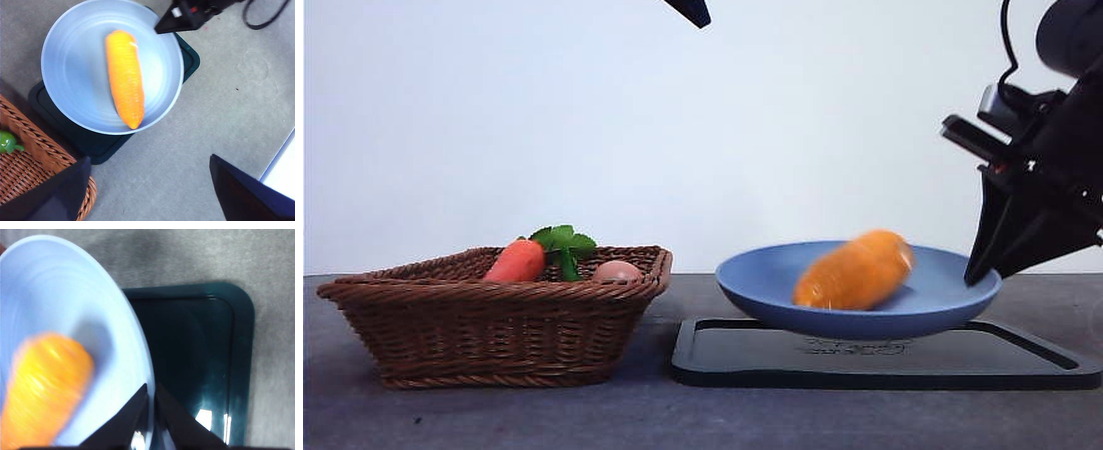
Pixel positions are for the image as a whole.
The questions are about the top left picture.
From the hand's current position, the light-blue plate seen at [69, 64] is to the left.
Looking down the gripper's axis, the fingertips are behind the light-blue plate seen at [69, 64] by 22 cm.
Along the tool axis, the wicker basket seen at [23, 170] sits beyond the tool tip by 15 cm.
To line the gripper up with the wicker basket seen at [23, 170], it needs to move 18 cm to the left.
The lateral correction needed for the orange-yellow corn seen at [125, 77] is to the left.
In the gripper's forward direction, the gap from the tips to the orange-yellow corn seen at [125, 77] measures 19 cm.
